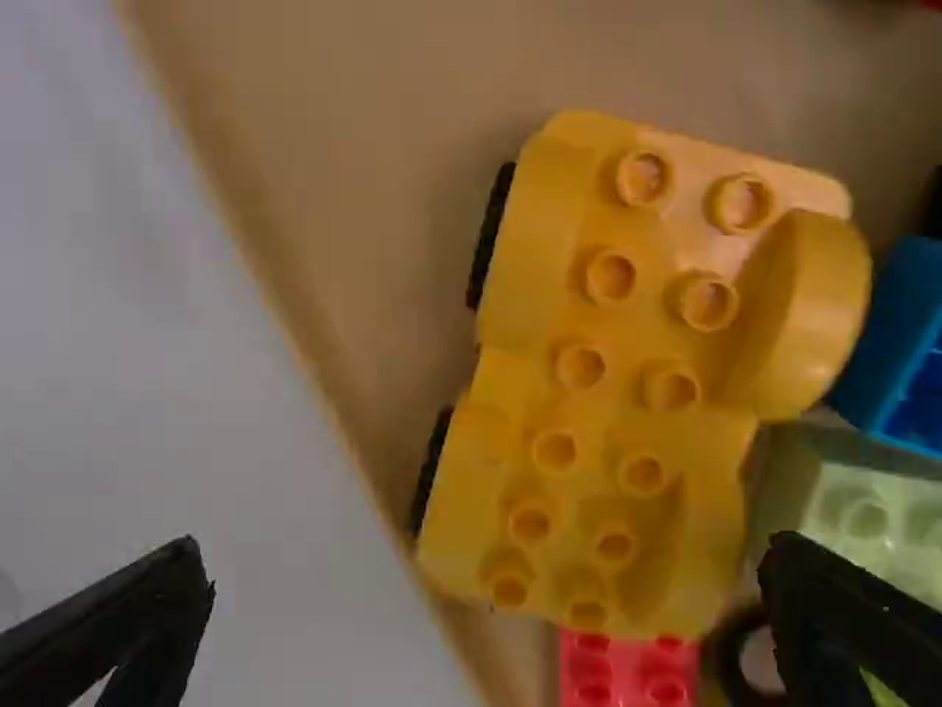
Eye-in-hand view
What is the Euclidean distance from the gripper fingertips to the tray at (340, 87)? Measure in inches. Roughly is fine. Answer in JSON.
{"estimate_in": 4}
